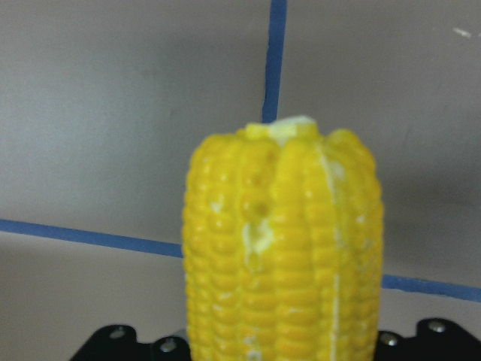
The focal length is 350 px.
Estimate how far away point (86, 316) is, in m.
0.271
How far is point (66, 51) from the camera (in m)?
0.235
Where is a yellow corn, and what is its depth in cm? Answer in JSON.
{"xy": [282, 229], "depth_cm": 8.7}
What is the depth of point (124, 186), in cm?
24.8
